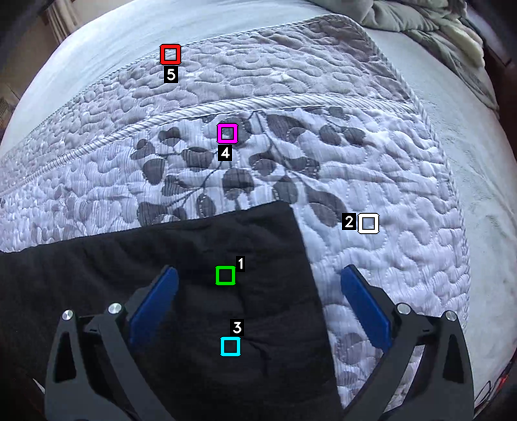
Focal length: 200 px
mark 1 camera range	0.11 meters
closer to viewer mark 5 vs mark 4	Mark 4
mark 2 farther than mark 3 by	0.02 meters
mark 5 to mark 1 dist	0.27 meters
